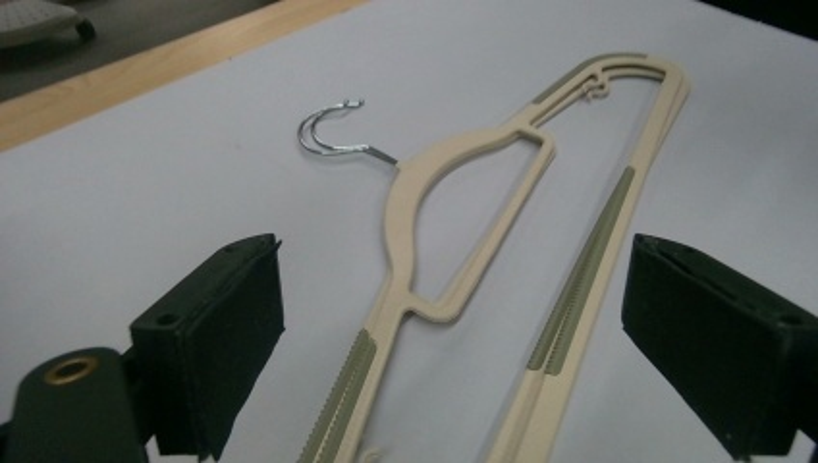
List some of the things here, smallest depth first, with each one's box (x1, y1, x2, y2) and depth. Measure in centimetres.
beige plastic hanger: [299, 54, 675, 463]; 16.9 cm
beige plastic hanger: [486, 56, 689, 463]; 17.1 cm

